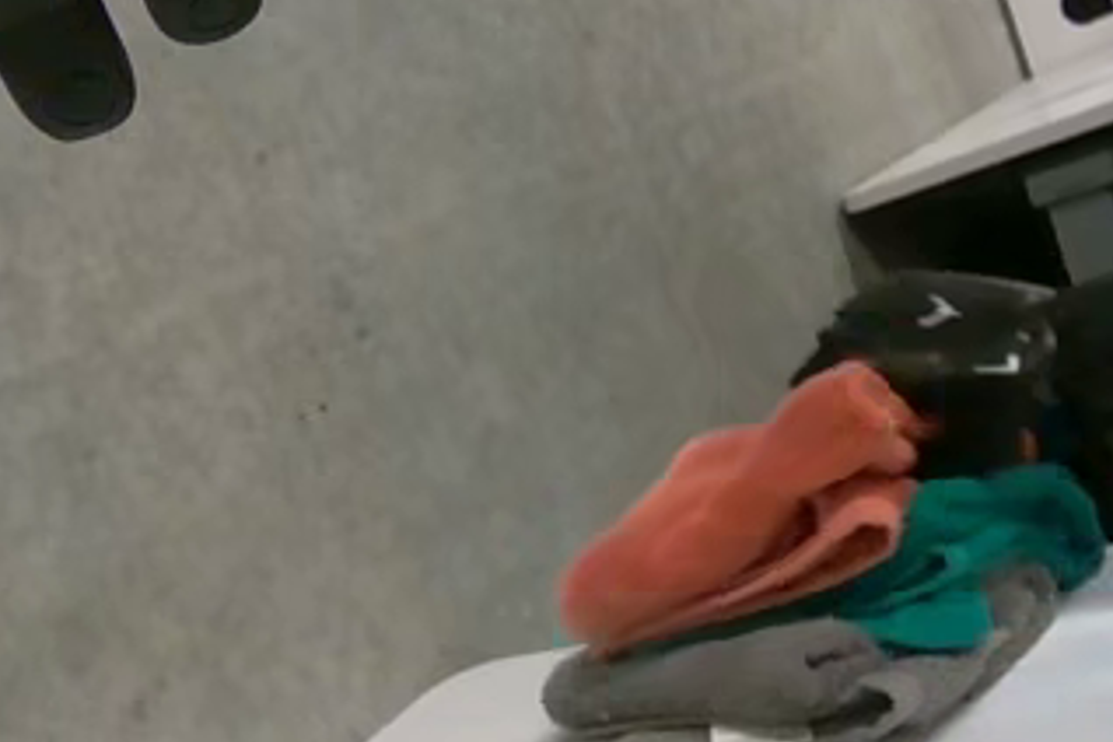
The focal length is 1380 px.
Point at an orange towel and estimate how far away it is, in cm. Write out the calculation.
Position in the image: (785, 509)
Endpoints: (700, 437), (787, 601)
Span in pixels = √((787 − 700)² + (601 − 437)²) = 186 px
Physical span ≈ 9.0 cm
Depth = focal length × physical span ÷ span in pixels = 1380 × 9.0 ÷ 186 = 66.8 cm
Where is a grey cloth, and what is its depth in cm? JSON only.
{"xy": [883, 719], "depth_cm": 57.1}
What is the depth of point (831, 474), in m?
0.60
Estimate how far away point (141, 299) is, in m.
0.84
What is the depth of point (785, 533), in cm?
61.9
